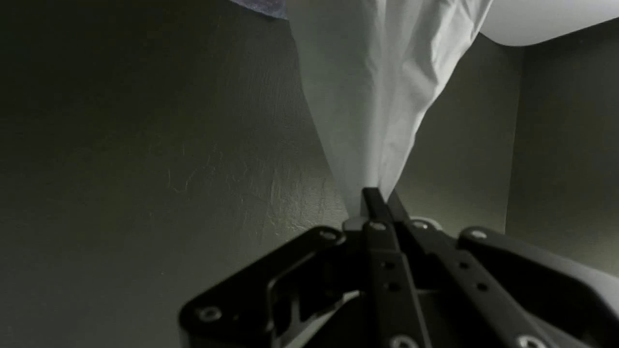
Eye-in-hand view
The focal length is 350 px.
Does the tissue at pixel x=370, y=96 fall at a range of less than 340 mm from the camera? Reply YES or NO.
Answer: YES
Does pixel x=432, y=249 fall at a range of less than 200 mm from the camera? Reply YES or NO.
Answer: YES
Does pixel x=249, y=252 fall at a range of less than 230 mm from the camera? Reply YES or NO.
Answer: NO
Does pixel x=515, y=152 fall at a range of less than 2000 mm from the camera? Reply YES or NO.
Answer: YES
